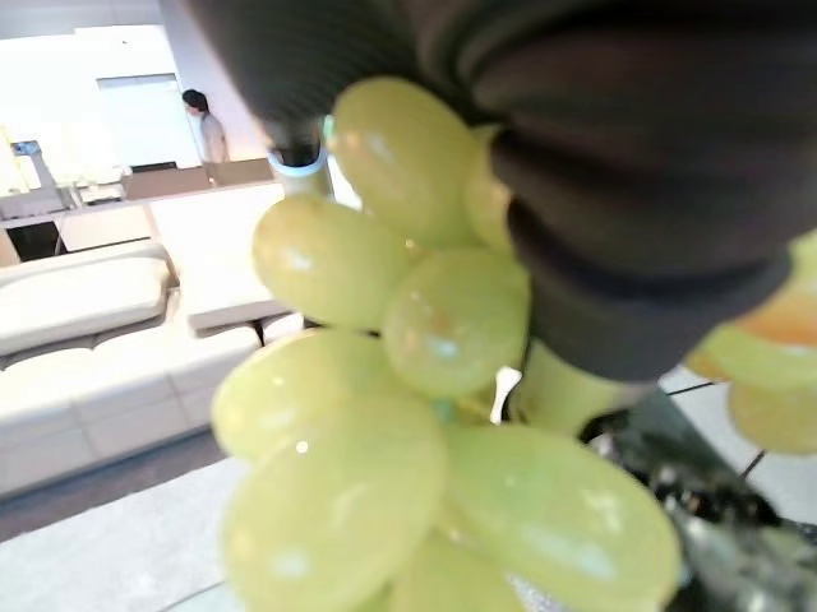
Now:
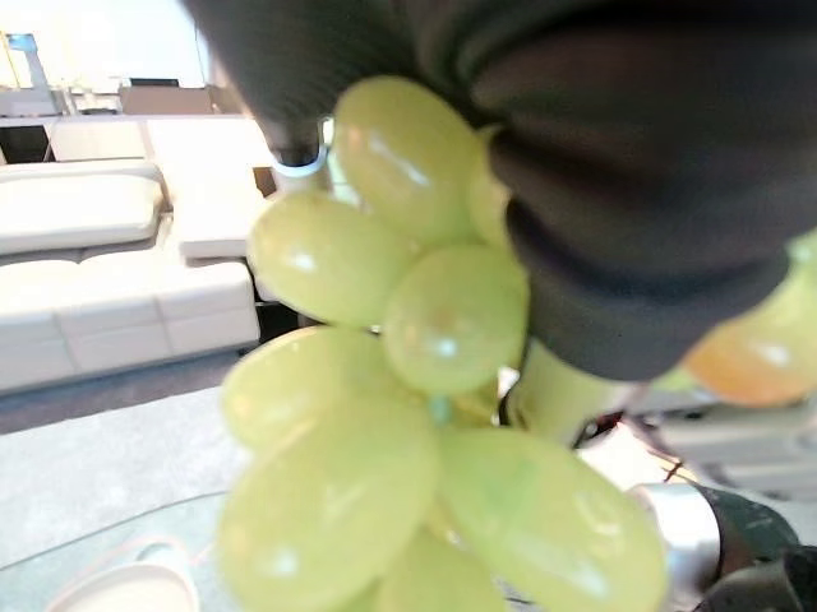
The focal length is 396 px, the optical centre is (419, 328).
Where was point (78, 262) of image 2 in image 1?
[92, 347]
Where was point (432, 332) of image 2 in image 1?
moved
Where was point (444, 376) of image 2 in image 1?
moved
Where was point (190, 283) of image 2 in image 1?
[201, 354]
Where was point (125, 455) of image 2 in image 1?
[150, 540]
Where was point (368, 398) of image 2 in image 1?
moved
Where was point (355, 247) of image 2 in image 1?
moved
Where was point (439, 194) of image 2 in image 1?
moved
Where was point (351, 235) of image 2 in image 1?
moved
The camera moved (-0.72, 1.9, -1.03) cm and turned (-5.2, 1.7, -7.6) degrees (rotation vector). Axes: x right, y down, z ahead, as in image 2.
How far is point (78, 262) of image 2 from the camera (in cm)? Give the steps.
Match in image 1: (92, 347)
Lens distortion: small
With the camera's turn undone = (92, 347) rotated by (5.2, -1.7, 7.6) degrees = (73, 266)
Shift in x = 73 − 78 = -5 px, too small to triangulate
Depth ≈ 135.2 cm
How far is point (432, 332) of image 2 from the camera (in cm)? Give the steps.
Match in image 1: it moved, so can't triangulate
Depth ≈ 7.6 cm
